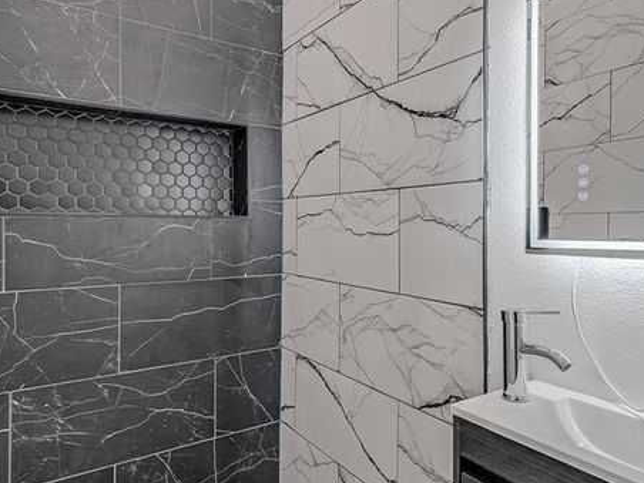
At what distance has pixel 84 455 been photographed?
6.02 feet

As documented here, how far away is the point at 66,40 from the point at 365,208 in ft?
3.75

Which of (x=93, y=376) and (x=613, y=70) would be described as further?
(x=93, y=376)

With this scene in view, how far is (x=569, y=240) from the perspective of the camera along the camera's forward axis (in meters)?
1.07

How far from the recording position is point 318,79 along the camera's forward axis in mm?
1921

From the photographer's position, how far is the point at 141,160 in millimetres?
1988

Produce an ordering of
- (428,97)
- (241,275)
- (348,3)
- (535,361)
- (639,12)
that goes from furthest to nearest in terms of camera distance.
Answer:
(241,275) > (348,3) > (428,97) > (535,361) > (639,12)

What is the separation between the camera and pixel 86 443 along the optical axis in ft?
6.02

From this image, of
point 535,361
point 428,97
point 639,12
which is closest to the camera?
point 639,12

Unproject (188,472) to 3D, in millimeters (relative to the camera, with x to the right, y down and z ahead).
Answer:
(-488, 859, 2010)

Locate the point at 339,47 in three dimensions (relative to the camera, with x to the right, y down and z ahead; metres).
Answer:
(0.07, -0.69, 1.79)

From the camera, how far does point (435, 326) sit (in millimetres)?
1413

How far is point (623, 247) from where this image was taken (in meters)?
0.98

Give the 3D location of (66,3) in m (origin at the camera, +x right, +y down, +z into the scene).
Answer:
(-0.84, -0.80, 1.75)

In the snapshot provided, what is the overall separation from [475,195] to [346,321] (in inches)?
27.8

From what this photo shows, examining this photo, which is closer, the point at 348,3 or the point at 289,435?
the point at 348,3

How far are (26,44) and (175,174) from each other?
0.63m

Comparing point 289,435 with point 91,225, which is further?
point 289,435

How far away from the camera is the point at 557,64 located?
109 cm

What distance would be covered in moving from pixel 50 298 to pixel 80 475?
23.8 inches

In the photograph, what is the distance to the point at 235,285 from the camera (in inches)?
82.4

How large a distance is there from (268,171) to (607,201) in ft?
4.65

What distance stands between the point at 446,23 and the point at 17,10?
1353 mm
